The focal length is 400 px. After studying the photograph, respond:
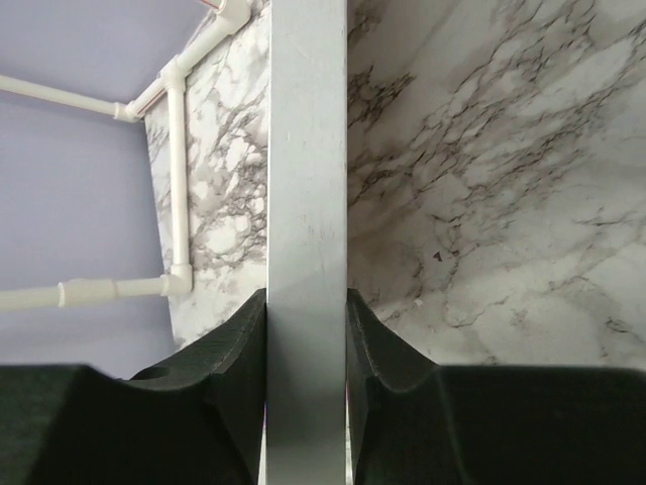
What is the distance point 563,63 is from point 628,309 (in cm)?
17.9

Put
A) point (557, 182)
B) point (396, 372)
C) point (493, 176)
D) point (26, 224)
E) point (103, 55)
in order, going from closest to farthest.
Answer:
point (396, 372) < point (557, 182) < point (493, 176) < point (26, 224) < point (103, 55)

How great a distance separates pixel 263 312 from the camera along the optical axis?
0.121 metres

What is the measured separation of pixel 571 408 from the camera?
0.104 ft

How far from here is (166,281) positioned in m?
0.603

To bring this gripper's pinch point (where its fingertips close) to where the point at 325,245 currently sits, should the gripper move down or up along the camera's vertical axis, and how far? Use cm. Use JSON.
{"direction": "up", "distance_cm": 2.0}

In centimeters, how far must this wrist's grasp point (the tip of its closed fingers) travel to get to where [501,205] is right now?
22.6

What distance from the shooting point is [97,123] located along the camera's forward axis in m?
0.774

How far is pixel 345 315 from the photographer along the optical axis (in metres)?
0.123

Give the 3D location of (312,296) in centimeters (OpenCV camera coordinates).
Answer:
(-0.4, 1.5, 12.2)

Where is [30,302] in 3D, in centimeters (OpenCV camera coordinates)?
(-36.0, 6.7, 47.6)

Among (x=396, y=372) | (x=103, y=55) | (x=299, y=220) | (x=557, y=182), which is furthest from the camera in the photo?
(x=103, y=55)

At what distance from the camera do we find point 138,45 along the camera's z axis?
26.59 inches

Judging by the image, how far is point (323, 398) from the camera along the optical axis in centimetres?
12.2

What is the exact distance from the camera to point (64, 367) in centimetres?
3.4

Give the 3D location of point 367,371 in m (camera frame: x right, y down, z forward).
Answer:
(0.008, 0.023, 0.074)

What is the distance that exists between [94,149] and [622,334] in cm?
84.7

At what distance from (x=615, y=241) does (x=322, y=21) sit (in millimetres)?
249

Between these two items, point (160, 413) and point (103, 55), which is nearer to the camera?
point (160, 413)

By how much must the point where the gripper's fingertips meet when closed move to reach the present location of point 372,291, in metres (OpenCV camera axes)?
(0.053, 0.025, 0.248)

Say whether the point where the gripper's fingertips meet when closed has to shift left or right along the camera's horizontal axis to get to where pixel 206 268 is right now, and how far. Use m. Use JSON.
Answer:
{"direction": "left", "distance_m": 0.180}

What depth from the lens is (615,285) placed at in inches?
10.30

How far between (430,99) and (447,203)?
0.322ft

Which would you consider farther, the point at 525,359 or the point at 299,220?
the point at 525,359

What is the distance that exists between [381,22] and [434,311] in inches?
11.51

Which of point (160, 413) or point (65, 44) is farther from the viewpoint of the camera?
point (65, 44)

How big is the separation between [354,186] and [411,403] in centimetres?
38.5
